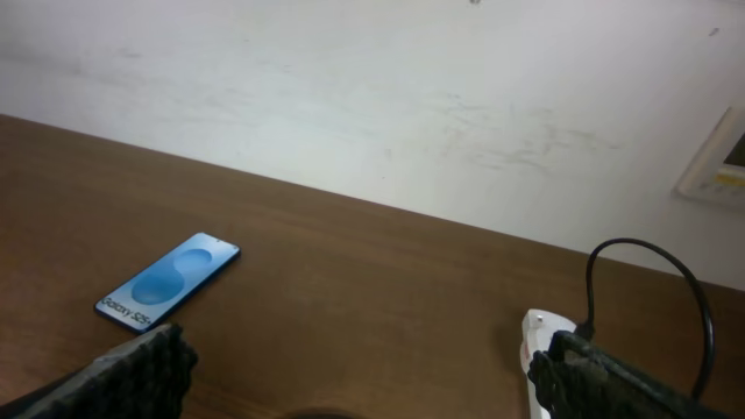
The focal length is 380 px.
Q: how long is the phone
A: Around 15 cm.
